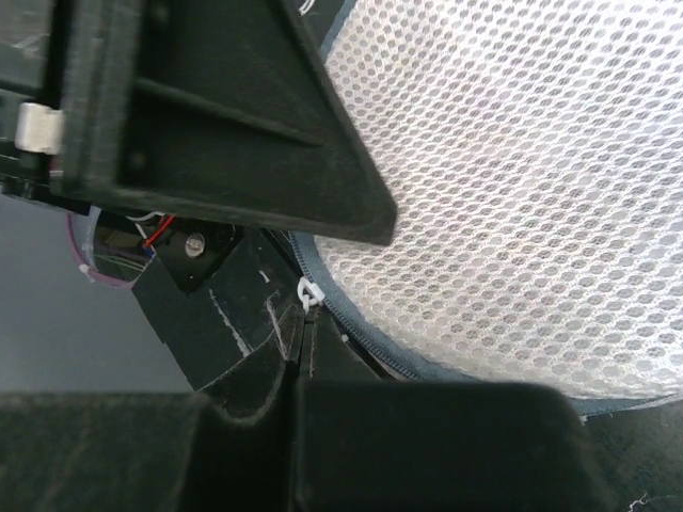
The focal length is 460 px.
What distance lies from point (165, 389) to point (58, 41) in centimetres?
30.6

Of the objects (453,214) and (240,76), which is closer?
(240,76)

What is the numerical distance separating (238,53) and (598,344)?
0.108 meters

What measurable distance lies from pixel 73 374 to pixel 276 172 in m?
0.391

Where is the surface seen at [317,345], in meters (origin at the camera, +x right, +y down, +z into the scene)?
(-0.005, 0.020, 0.103)

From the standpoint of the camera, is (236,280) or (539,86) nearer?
(539,86)

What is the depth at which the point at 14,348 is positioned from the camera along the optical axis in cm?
46.0

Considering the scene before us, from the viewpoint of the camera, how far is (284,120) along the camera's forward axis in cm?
11.3

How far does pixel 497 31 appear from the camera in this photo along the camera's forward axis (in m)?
0.159

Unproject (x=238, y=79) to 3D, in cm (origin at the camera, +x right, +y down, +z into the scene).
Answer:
(-2.4, -4.1, 10.6)

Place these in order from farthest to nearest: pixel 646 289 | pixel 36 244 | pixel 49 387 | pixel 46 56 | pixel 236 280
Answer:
pixel 36 244 → pixel 49 387 → pixel 236 280 → pixel 646 289 → pixel 46 56

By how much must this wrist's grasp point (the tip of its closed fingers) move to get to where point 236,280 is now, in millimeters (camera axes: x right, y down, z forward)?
(-66, -1, 192)

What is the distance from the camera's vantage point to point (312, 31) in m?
0.346

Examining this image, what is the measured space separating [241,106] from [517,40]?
0.105m

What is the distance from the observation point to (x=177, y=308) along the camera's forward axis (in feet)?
1.179

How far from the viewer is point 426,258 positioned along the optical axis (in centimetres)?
13.7

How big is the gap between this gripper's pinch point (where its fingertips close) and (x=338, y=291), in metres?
0.019

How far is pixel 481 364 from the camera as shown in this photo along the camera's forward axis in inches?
4.61

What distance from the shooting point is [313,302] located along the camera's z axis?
0.455 feet

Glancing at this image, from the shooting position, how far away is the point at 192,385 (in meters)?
0.338

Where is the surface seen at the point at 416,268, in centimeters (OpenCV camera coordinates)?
(2.2, 0.4, 13.6)

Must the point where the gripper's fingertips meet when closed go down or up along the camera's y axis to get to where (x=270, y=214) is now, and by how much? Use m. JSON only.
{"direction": "up", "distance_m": 0.029}

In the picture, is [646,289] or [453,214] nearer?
[646,289]

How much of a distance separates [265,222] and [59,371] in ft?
1.331

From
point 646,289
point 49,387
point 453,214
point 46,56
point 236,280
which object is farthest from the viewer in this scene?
point 49,387

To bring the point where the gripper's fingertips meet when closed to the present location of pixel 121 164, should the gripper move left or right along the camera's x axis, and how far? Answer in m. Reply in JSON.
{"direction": "left", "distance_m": 0.033}

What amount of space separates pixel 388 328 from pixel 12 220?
539mm
